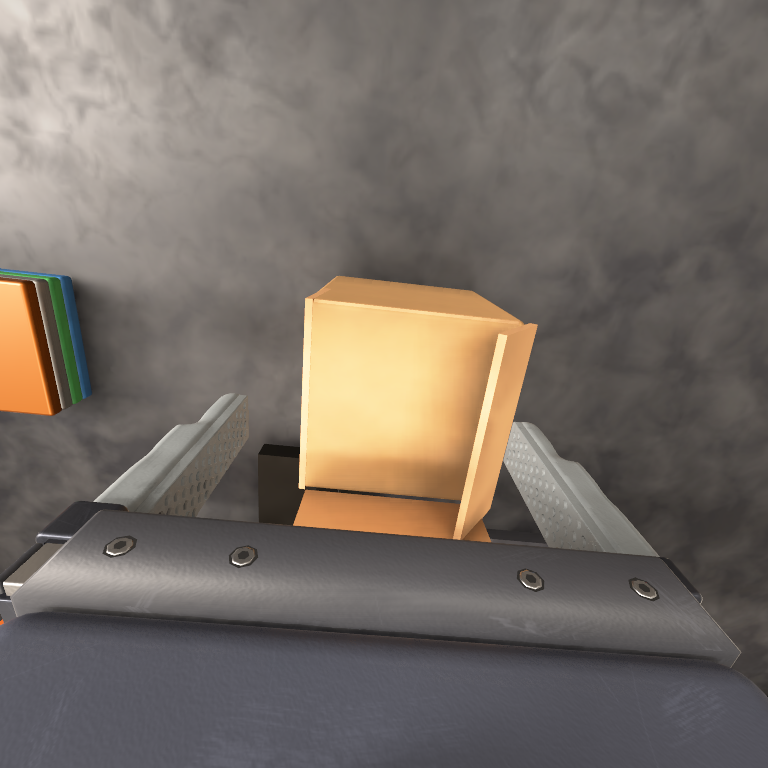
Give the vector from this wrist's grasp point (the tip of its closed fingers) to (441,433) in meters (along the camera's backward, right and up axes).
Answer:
(-0.065, 0.036, -0.010)

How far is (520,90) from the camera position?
27.3 centimetres

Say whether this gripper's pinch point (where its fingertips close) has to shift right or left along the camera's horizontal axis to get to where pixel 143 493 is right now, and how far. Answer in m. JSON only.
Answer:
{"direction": "left", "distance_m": 0.058}

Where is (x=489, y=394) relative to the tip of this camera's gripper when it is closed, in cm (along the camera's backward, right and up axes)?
(-1.5, 5.1, 1.4)

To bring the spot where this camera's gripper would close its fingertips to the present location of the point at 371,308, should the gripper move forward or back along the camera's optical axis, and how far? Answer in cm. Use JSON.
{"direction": "forward", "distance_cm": 3.9}

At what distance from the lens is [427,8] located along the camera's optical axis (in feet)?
0.843

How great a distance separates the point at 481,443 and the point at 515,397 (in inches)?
1.59

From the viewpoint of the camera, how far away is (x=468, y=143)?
285 millimetres

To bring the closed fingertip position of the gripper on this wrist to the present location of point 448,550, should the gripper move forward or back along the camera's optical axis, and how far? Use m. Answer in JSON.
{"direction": "back", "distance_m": 0.091}

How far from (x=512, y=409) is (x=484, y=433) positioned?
3.8 centimetres

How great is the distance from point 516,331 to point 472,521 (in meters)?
0.111

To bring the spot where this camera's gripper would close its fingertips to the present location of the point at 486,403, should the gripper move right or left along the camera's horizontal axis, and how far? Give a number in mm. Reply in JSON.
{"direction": "right", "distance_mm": 50}

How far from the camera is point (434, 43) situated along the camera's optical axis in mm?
264

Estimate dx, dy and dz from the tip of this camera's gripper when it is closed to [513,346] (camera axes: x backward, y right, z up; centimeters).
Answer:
(-1.5, 6.2, 3.7)

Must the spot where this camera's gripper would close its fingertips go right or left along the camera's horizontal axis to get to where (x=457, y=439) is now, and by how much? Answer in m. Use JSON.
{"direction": "right", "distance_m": 0.046}

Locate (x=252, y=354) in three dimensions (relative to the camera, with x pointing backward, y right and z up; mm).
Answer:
(-345, -120, 27)

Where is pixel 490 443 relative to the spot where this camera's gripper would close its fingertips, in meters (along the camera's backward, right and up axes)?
(-0.035, 0.057, -0.012)

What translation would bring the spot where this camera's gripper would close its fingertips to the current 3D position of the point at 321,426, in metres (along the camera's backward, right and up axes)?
(-0.063, -0.035, -0.006)

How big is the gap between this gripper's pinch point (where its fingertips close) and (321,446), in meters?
0.079

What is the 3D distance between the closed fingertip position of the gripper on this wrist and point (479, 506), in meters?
0.096
